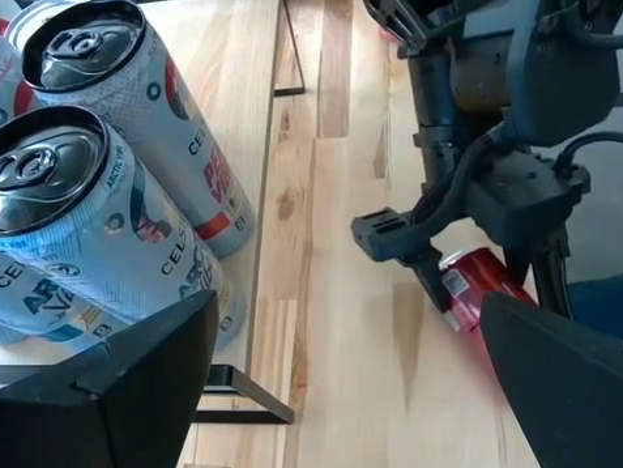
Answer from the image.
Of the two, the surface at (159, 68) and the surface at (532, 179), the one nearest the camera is the surface at (159, 68).
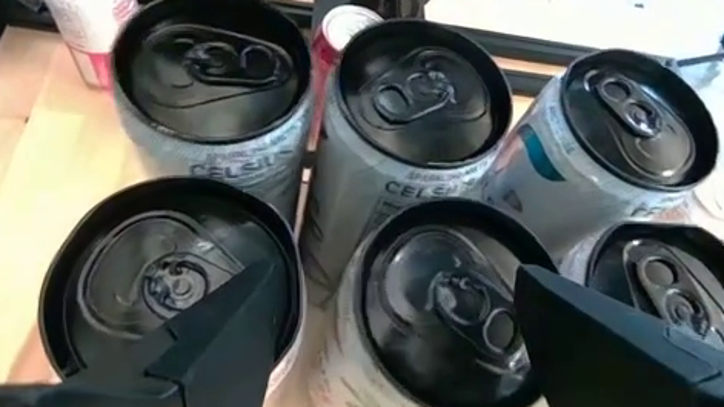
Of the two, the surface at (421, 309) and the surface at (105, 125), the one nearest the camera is the surface at (421, 309).
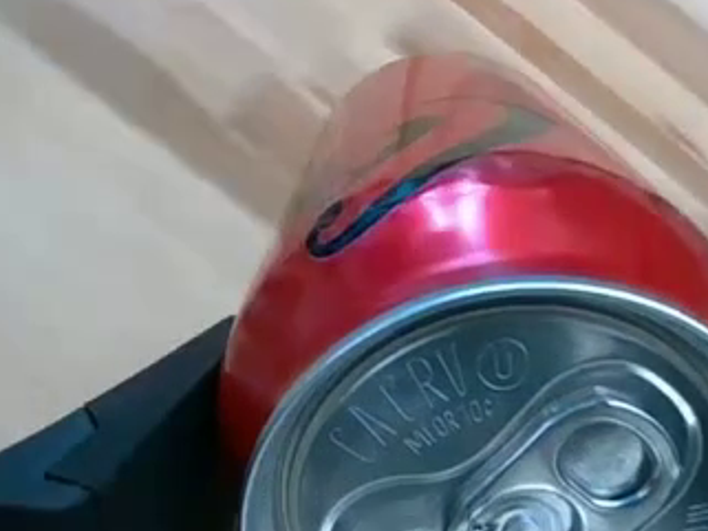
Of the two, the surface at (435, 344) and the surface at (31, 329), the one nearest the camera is the surface at (435, 344).
